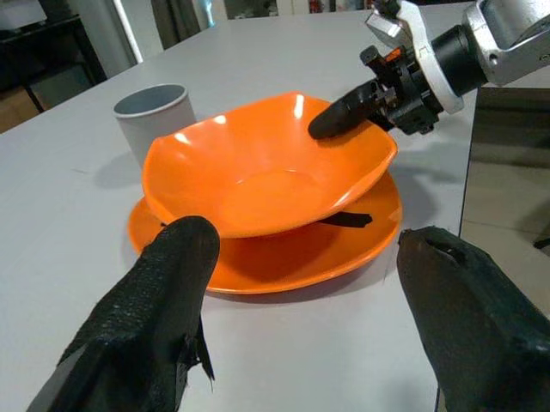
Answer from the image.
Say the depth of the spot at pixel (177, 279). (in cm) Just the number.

6.9

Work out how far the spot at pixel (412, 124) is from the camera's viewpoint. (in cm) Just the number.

26.4

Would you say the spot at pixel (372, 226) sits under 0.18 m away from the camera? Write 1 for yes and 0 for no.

0

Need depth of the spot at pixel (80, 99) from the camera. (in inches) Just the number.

27.4

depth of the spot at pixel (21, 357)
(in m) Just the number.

0.241

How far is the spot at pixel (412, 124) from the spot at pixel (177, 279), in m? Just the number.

0.241

